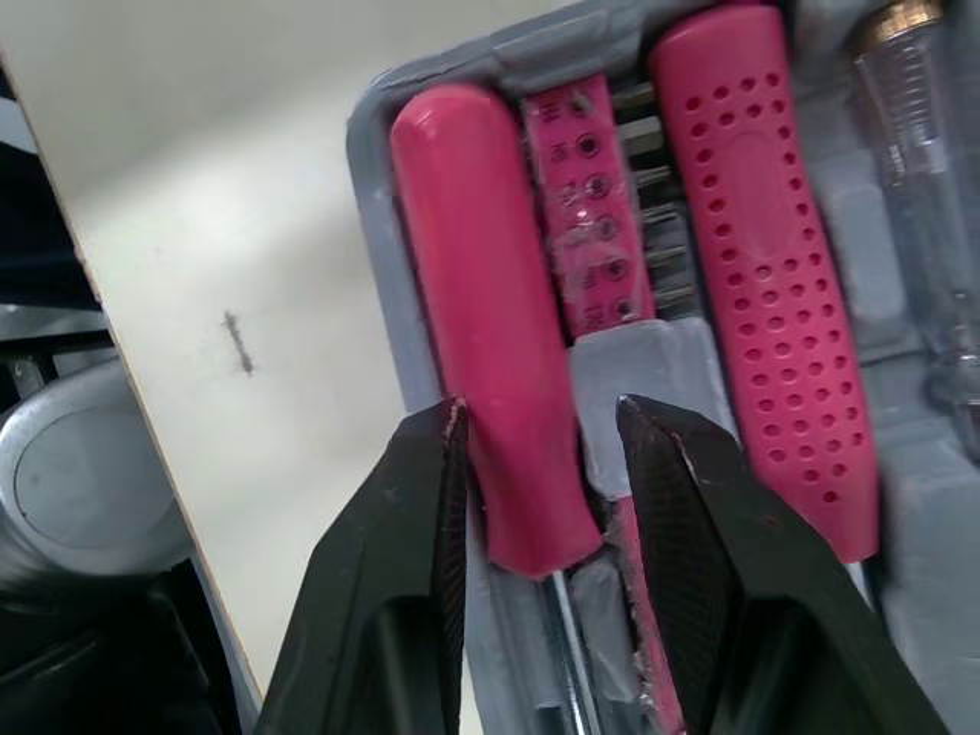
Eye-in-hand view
What's the z-distance of the pink bit holder from the camera in centimeters?
Answer: About 11.3 cm.
Before I go further, how long is the smooth pink screwdriver handle at [483, 320] in centimeters?
Answer: About 9.2 cm.
What's the length of the vector from the smooth pink screwdriver handle at [483, 320] to the dotted pink handle at [774, 276] in centimeters?
Answer: About 5.5 cm.
What is the real-world size of the pink bit holder at its longest in centimeters?
Answer: About 4.7 cm.
What's the grasp width for the pink bit holder in centimeters?
Answer: About 1.7 cm.
For this image, determine the depth of the smooth pink screwdriver handle at [483, 320]. Give it in centimeters.
Answer: About 10.7 cm.
